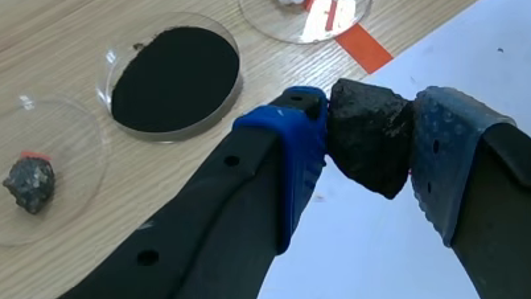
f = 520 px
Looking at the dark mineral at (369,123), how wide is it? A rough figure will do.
1 inch
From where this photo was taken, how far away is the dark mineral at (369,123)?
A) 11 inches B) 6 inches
B) 6 inches
